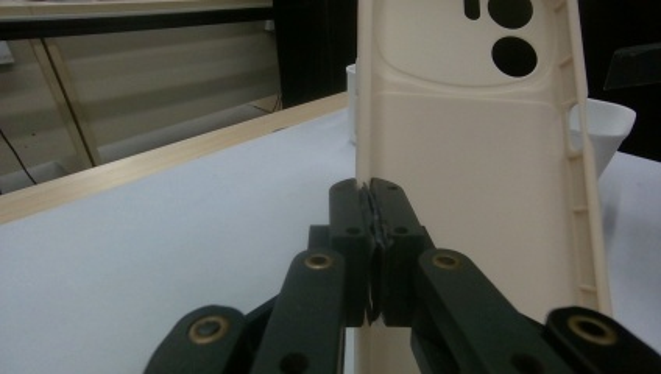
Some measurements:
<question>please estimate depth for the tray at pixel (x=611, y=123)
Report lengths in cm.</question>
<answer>About 31.1 centimeters</answer>
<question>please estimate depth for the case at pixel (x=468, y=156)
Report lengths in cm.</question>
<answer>About 11.1 centimeters</answer>
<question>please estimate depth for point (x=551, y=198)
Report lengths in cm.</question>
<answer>About 10.8 centimeters</answer>
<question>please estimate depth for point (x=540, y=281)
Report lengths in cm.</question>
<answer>About 10.3 centimeters</answer>
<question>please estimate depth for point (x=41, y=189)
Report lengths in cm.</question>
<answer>About 37.0 centimeters</answer>
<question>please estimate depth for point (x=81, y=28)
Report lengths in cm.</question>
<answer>About 84.6 centimeters</answer>
